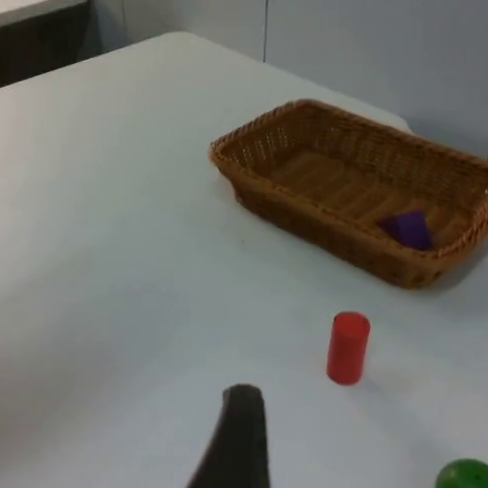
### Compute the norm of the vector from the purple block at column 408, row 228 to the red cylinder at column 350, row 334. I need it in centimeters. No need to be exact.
About 21 cm apart.

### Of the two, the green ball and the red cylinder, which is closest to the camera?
The green ball, I think.

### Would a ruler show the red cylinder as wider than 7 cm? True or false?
False

